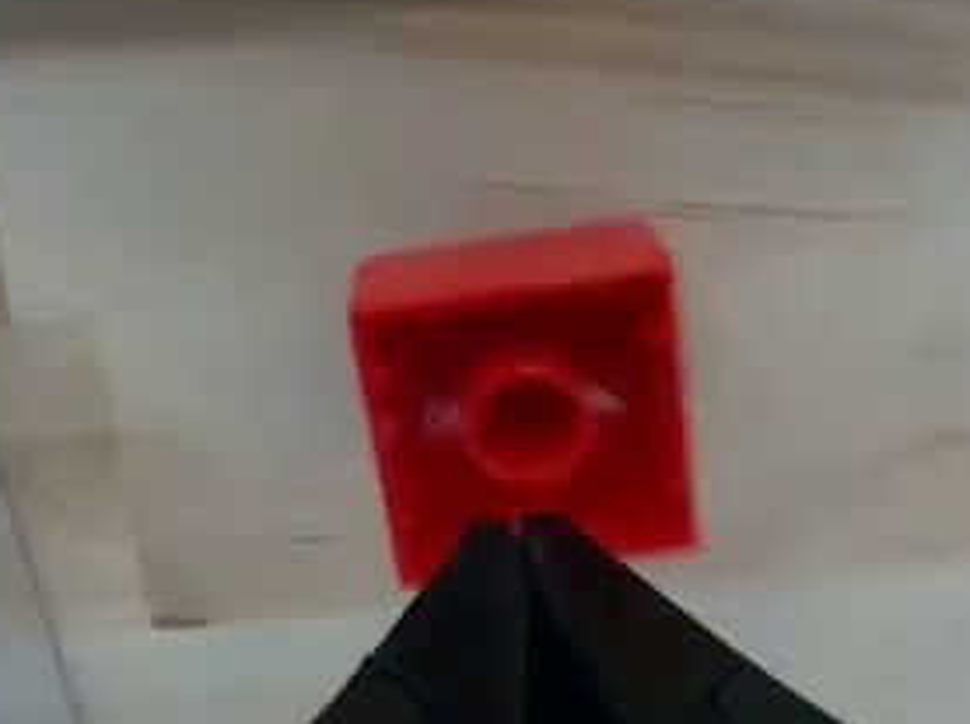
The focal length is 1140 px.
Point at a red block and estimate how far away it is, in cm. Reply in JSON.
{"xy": [516, 330], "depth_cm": 11.2}
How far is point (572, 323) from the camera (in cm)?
11.2
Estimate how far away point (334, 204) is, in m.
0.13
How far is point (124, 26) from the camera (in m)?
0.12
